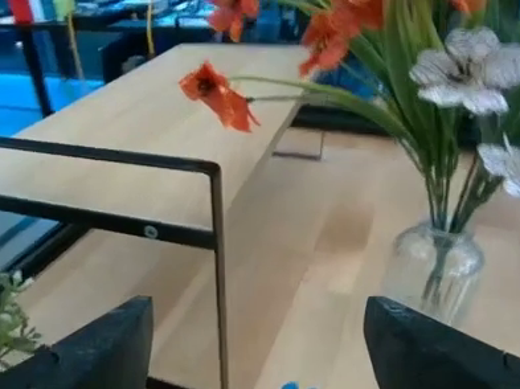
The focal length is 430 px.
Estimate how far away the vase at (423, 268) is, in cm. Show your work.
Physical span ~ 6.1 cm
Opposite edges: (391, 259), (476, 284)
Span in pixels = sqrt((476 - 391)**2 + (284 - 259)**2) = 89 px
Depth = focal length * physical span / span in pixels = 430 * 6.1 / 89 = 29.5 cm
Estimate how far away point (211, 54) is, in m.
0.516
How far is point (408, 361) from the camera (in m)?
0.085
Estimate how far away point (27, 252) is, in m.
0.438
